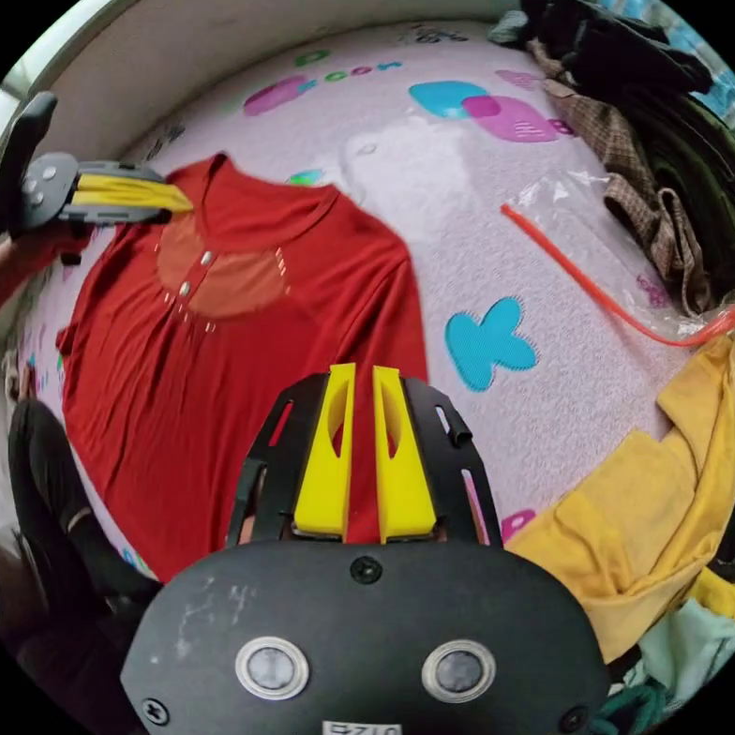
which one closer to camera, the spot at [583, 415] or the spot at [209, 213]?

the spot at [583, 415]

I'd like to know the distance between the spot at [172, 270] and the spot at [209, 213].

0.092 metres

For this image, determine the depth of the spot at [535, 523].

0.197 metres

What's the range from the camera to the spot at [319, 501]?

0.062 metres

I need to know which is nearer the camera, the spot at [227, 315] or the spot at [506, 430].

the spot at [506, 430]

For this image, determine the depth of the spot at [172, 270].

0.282 metres

